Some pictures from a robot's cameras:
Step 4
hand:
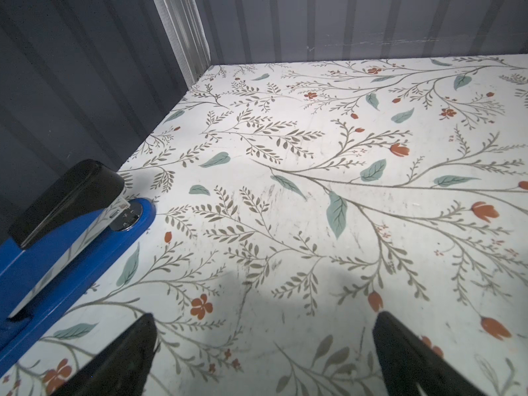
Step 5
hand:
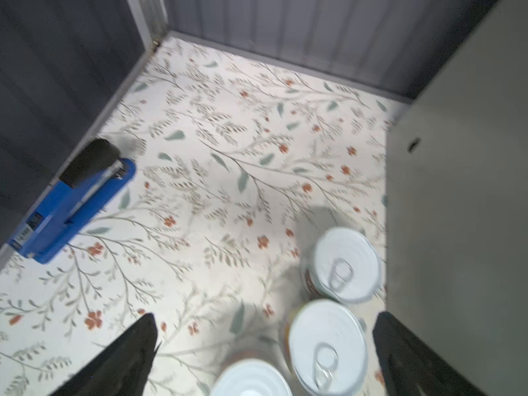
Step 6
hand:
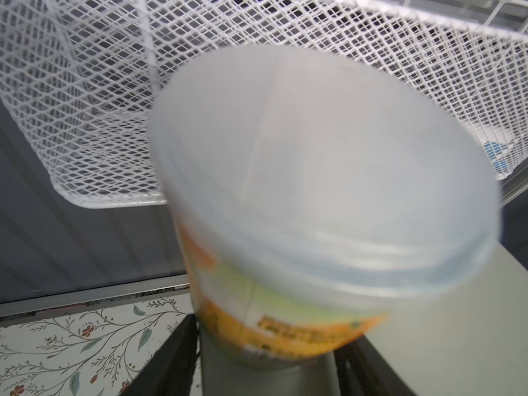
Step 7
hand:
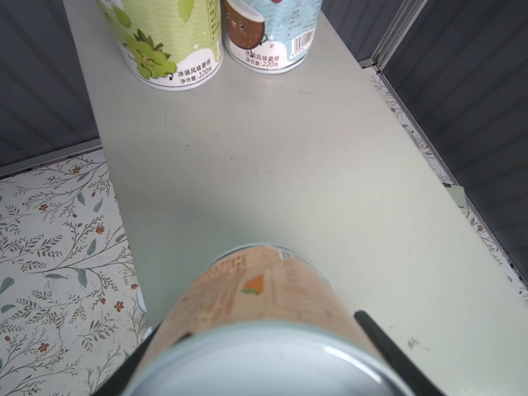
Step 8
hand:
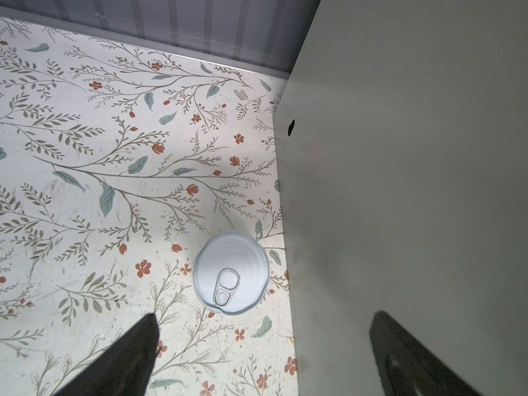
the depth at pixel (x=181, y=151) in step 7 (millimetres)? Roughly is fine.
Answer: 151
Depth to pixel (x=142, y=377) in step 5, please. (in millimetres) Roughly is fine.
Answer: 85
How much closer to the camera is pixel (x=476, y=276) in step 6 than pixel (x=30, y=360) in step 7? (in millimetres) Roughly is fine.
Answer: 249
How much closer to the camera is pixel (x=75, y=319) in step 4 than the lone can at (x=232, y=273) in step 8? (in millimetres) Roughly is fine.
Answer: 65
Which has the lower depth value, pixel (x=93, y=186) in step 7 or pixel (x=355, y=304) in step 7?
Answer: pixel (x=355, y=304) in step 7
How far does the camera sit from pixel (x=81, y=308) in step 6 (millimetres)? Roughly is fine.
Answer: 397
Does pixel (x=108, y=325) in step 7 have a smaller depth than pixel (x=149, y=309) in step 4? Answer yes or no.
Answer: No
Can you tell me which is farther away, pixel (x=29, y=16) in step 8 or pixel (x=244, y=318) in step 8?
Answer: pixel (x=29, y=16) in step 8
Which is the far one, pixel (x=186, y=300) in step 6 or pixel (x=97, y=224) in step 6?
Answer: pixel (x=186, y=300) in step 6
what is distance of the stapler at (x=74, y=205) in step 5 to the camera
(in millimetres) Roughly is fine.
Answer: 268
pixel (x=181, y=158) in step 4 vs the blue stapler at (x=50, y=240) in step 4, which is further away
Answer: pixel (x=181, y=158) in step 4
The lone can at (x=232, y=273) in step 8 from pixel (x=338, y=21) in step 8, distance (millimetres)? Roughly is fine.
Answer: 240
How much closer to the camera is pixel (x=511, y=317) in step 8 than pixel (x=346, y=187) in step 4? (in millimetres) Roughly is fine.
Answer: 100
